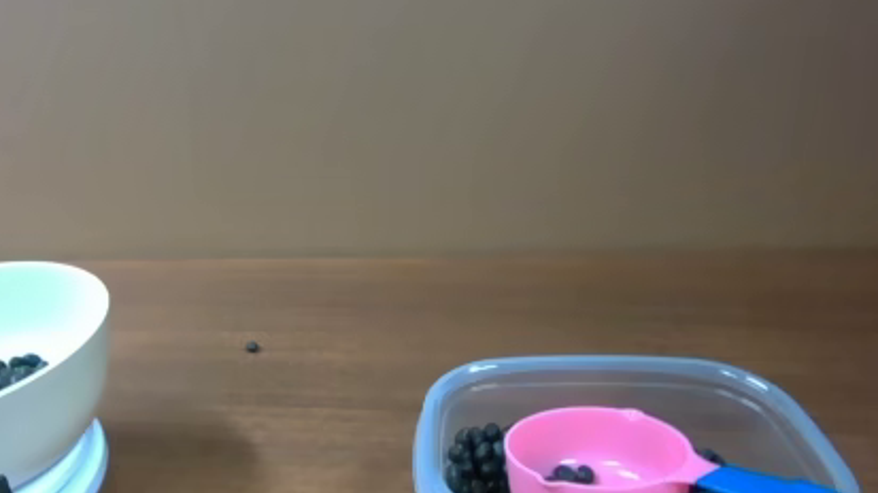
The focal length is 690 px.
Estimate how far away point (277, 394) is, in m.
0.447
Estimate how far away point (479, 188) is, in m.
0.604
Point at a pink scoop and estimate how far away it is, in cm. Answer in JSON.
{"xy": [623, 443], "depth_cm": 30.5}
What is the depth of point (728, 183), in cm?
57.7
